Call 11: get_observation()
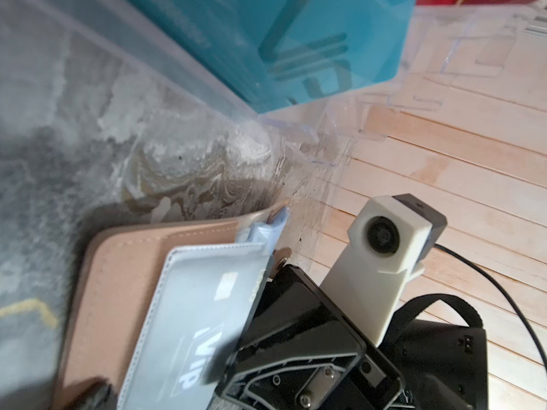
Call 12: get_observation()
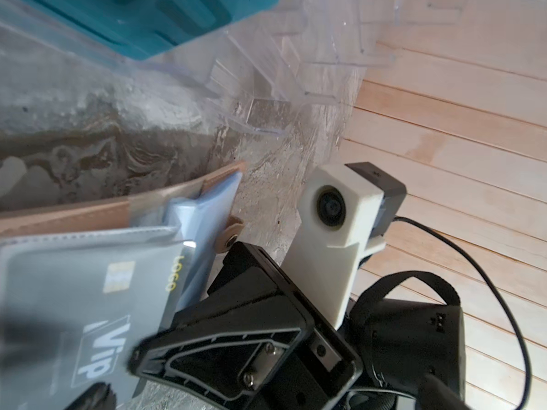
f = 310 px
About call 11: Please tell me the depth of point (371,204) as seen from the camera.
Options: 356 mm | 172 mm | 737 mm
172 mm
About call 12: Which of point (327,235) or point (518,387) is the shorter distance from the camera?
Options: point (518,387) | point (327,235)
point (327,235)
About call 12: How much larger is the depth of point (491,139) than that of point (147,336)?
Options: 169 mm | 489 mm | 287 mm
489 mm
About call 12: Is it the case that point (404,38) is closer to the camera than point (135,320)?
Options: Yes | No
No
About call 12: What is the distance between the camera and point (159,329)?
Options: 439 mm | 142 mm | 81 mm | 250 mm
142 mm
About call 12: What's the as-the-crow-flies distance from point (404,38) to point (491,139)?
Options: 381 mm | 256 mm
256 mm
